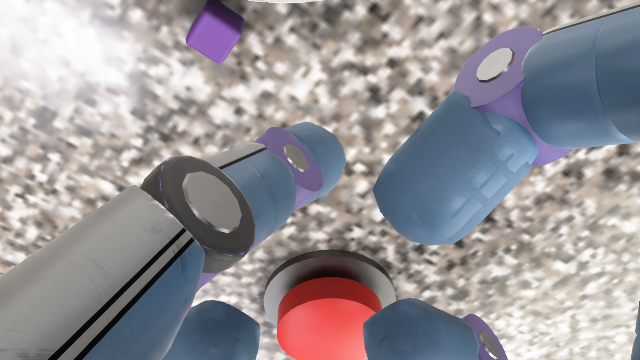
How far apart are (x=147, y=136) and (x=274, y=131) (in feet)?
0.43

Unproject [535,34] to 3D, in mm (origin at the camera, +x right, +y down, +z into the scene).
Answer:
(39, -27, 106)

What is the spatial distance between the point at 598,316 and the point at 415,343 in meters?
0.24

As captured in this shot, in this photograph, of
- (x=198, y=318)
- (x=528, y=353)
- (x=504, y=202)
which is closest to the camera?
(x=198, y=318)

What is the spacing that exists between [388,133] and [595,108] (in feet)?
0.54

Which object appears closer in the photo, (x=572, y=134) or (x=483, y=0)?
(x=572, y=134)

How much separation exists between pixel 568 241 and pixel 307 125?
0.19 m

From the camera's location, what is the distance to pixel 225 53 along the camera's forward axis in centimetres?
21.4

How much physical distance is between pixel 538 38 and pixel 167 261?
7.5cm

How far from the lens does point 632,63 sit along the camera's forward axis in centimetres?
8.5

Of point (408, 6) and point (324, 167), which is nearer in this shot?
point (324, 167)

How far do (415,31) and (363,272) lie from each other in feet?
0.43

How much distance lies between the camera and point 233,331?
14.0 cm

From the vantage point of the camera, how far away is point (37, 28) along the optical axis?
22.4 centimetres

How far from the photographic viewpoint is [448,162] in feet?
0.35

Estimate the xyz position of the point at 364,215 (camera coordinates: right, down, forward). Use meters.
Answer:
(0.022, 0.017, 0.284)

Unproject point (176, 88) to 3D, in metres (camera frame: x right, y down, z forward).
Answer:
(-0.060, -0.038, 0.241)

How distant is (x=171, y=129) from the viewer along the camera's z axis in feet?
0.83

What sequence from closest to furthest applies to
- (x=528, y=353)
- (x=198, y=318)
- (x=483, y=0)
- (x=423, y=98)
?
1. (x=198, y=318)
2. (x=483, y=0)
3. (x=423, y=98)
4. (x=528, y=353)

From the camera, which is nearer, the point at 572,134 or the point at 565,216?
the point at 572,134

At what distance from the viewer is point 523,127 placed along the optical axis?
10.6cm

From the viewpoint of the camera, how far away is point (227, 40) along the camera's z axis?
8.32 inches

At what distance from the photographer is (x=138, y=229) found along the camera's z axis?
85mm
